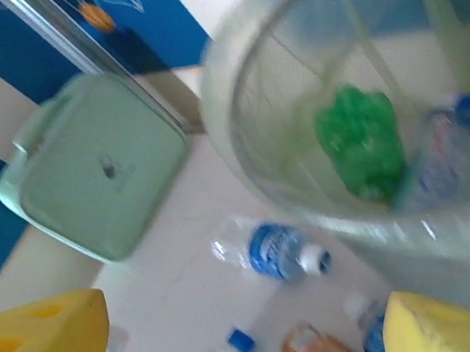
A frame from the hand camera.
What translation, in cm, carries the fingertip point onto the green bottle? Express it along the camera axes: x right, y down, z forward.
9.1, -4.6, 23.5
